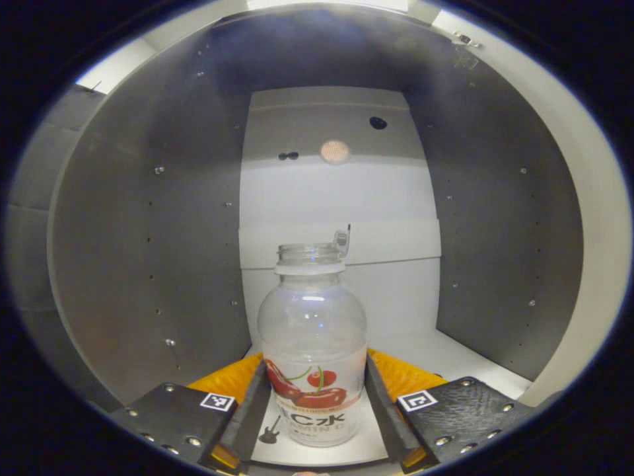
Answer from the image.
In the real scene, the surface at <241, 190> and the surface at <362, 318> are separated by 34cm, point to point.
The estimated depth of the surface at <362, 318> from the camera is 10cm.
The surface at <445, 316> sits 31cm from the camera.
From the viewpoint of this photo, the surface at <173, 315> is 15cm away.
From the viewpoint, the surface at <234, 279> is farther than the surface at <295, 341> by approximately 23cm.
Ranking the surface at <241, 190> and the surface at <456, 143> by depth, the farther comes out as the surface at <241, 190>.
